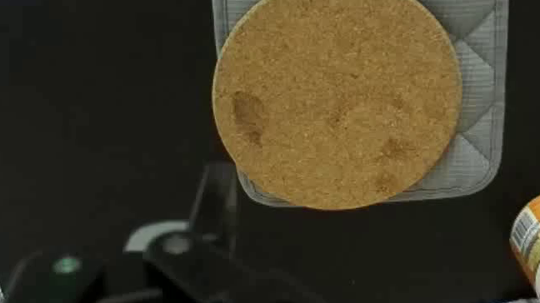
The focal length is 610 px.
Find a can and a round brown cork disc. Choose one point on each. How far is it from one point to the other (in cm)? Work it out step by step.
Can: pixel (537, 246), depth: about 45.9 cm
Round brown cork disc: pixel (337, 80), depth: about 44.2 cm
Difference across the image: about 19.6 cm
Depth difference = 45.9 - 44.2 = 1.7 cm
Total distance = sqrt(difference across the image^2 + depth difference^2) = sqrt(19.6^2 + 1.7^2) = 19.7 cm
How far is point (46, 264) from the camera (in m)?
0.107
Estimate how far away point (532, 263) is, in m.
0.460
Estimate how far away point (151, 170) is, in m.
0.491
